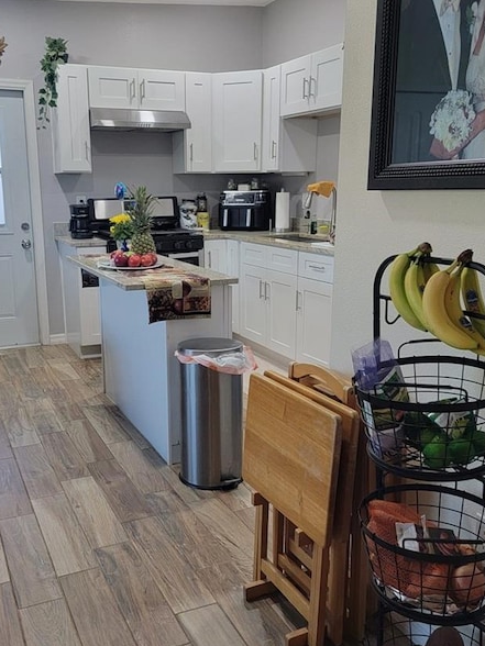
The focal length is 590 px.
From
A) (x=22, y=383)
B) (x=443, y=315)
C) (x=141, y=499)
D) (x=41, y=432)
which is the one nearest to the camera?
(x=443, y=315)

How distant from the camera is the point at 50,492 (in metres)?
2.62

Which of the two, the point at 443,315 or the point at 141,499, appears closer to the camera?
the point at 443,315

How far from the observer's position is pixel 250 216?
5.02 m

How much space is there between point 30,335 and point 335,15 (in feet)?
11.6

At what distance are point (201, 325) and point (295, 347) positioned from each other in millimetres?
1462

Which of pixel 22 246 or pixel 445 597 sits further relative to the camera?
pixel 22 246

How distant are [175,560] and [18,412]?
5.99ft

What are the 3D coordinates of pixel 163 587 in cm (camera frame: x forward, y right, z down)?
(203, -27, 91)

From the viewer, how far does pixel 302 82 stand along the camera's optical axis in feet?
14.5

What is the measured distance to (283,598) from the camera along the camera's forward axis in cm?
201

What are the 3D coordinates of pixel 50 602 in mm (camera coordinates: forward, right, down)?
(1935, -642, 934)

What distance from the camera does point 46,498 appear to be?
8.46 ft

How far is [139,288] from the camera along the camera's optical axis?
262 cm

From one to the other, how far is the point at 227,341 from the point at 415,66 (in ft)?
4.95

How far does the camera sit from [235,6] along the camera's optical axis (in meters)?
5.21

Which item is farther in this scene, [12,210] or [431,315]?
[12,210]

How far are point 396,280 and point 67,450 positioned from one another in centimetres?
220

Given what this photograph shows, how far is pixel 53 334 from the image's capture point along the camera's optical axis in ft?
17.0

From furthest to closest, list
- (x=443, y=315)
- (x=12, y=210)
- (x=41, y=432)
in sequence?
1. (x=12, y=210)
2. (x=41, y=432)
3. (x=443, y=315)

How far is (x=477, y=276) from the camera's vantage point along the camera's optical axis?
145cm

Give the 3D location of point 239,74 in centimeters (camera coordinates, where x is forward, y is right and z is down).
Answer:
(491, -3, -205)

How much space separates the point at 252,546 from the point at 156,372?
3.20 ft
